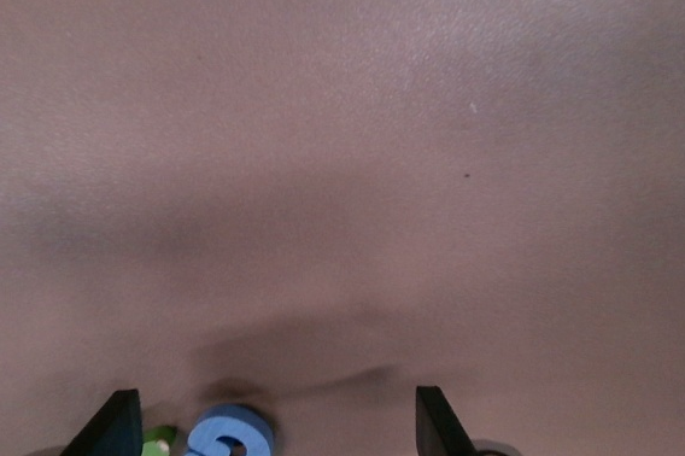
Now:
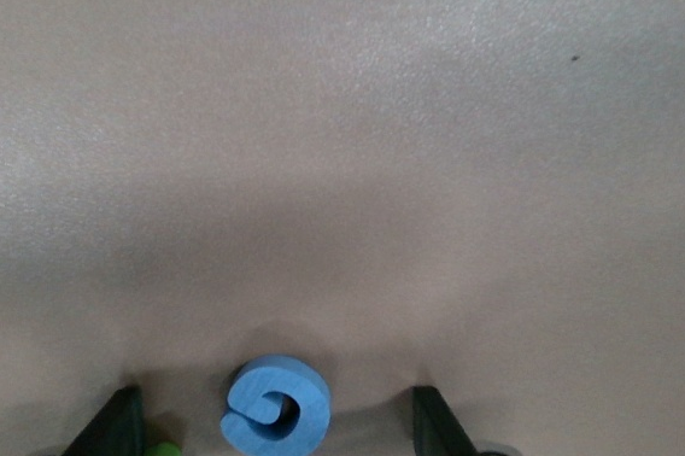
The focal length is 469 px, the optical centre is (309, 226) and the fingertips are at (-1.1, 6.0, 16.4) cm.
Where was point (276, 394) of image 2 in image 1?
[227, 438]
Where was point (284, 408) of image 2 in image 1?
[233, 449]
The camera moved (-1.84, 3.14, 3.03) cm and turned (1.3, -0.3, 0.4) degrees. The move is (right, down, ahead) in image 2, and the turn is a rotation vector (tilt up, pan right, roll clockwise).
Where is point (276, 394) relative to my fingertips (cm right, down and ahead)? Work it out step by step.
Match in image 1: (227, 438)
Lens distortion: small
With the camera's turn undone = (227, 438) rotated by (-1.3, 0.3, -0.4) degrees = (230, 451)
Disparity in y = 451 - 394 = 57 px
Pixels from centre = 451 - 226 = 225 px
Depth = (focal length · move down - pixels from centre · move ahead) / disparity = (469 · 3.14 - 225 · 3.03) / 57 = (1472.66 - 681.75) / 57 = 790.91 / 57 = 13.9 cm
Right of the camera = (x - centre x) · depth / focal length = (276 - 309) · 13.9 / 469 = -1.0 cm
Down from the camera = (y - centre y) · depth / focal length = (394 - 226) · 13.9 / 469 = 5.0 cm
Offset = (right, down, depth) - fingertips = (-1.0, 5.0, 13.9) - (-1.1, 6.0, 16.4) = (0.1, -1.0, -2.5) cm
Between the fingers? maybe
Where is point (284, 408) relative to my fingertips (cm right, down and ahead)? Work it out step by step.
Match in image 1: (233, 449)
Lens distortion: small
With the camera's turn undone = (233, 449) rotated by (-1.3, 0.3, -0.4) degrees = (236, 463)
Disparity in y = 463 - 408 = 55 px
Pixels from centre = 463 - 226 = 237 px
Depth = (focal length · move down - pixels from centre · move ahead) / disparity = (469 · 3.14 - 237 · 3.03) / 55 = (1472.66 - 718.11) / 55 = 754.55 / 55 = 13.7 cm
Right of the camera = (x - centre x) · depth / focal length = (284 - 309) · 13.7 / 469 = -0.7 cm
Down from the camera = (y - centre y) · depth / focal length = (408 - 226) · 13.7 / 469 = 5.3 cm
Offset = (right, down, depth) - fingertips = (-0.7, 5.3, 13.7) - (-1.1, 6.0, 16.4) = (0.4, -0.7, -2.7) cm
Between the fingers? maybe
